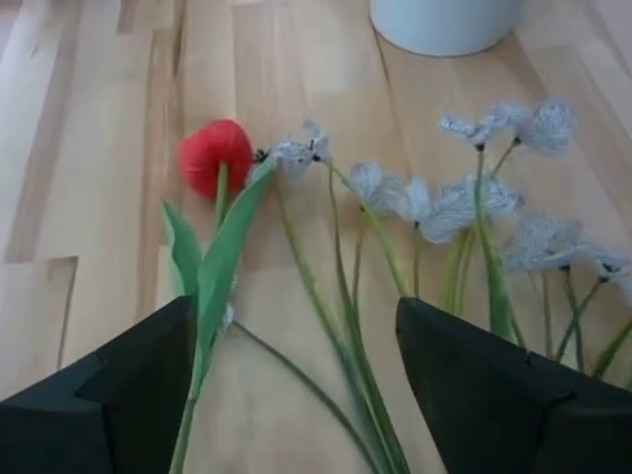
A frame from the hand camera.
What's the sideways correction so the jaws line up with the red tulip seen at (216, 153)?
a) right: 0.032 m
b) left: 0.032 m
b) left: 0.032 m
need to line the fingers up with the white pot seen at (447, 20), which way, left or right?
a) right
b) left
a) right
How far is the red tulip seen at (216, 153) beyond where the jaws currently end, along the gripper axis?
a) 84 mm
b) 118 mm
b) 118 mm
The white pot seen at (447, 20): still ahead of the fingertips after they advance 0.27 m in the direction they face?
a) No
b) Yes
a) No
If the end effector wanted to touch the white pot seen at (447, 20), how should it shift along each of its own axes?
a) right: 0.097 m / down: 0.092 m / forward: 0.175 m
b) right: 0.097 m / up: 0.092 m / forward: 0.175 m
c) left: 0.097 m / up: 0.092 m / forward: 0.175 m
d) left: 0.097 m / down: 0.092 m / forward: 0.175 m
b) right: 0.097 m / up: 0.092 m / forward: 0.175 m
